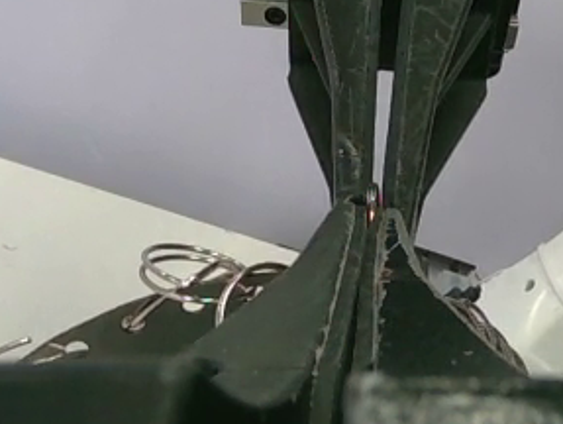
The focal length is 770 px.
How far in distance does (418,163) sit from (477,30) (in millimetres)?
50

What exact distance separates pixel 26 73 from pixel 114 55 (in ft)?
0.273

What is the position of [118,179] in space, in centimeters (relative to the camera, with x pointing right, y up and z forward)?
(-14.7, 3.2, 73.9)

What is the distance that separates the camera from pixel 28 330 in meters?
0.532

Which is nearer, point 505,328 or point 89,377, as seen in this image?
point 89,377

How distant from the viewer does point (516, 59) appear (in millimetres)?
617

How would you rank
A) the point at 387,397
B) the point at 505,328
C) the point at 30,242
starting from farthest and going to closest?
the point at 30,242 > the point at 505,328 > the point at 387,397

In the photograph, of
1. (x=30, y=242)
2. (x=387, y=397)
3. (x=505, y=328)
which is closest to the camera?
(x=387, y=397)

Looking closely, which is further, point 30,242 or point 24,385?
point 30,242

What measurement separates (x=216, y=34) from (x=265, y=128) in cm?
9.3

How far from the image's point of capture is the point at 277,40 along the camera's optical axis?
2.132 feet

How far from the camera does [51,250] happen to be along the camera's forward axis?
605 mm

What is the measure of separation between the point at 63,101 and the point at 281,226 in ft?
0.736

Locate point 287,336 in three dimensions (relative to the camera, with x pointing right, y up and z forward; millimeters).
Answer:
(1, -13, 87)

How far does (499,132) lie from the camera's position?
653mm

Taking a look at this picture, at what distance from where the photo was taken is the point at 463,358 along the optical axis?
78mm

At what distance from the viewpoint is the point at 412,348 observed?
0.267 ft

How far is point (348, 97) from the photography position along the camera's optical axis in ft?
0.524

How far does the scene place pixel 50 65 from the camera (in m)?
0.696

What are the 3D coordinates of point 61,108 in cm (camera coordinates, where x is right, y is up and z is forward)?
(-19.3, 9.3, 71.4)

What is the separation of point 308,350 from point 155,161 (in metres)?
0.655
